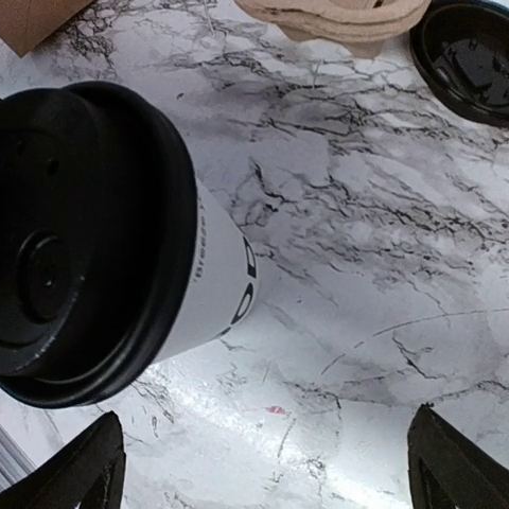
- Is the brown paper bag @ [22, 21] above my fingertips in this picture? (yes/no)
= yes
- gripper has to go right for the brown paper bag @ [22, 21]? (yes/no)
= no
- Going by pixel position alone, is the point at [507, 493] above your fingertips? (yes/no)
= no
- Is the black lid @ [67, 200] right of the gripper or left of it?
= left
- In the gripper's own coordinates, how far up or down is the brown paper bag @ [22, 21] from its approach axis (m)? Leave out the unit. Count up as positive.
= 0.170
